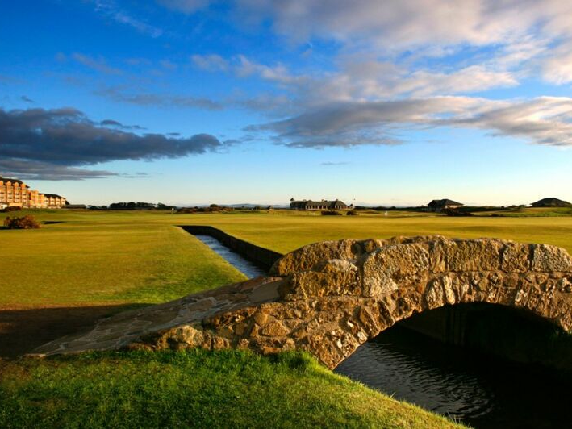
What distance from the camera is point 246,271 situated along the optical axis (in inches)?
1066

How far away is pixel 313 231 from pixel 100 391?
40.9m

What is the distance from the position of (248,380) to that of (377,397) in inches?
92.6

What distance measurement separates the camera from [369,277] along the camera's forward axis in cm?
969

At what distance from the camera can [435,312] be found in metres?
15.1

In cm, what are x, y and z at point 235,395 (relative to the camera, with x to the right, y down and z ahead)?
(-79, 289, 778)

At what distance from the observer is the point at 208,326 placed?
9.65 meters

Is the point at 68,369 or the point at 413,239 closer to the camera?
the point at 68,369

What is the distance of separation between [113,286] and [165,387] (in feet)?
39.6

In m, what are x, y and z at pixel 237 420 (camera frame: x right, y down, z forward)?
(-0.66, 2.92, 6.89)

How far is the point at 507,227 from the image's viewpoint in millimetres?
49076

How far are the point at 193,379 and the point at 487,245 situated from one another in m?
6.72

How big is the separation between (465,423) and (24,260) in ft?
82.1

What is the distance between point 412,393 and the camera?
1077 centimetres

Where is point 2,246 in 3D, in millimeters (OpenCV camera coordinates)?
(-19653, 2248, 36330)

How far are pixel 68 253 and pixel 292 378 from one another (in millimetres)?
26097

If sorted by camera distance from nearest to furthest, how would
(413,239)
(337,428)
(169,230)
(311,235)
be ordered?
(337,428) < (413,239) < (311,235) < (169,230)

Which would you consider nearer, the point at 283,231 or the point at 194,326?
the point at 194,326

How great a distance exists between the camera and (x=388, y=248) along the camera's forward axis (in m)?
9.83

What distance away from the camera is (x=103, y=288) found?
1879cm

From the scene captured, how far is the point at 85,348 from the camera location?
998 cm

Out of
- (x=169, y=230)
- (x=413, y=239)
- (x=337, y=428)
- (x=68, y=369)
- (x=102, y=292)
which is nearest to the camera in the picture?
(x=337, y=428)
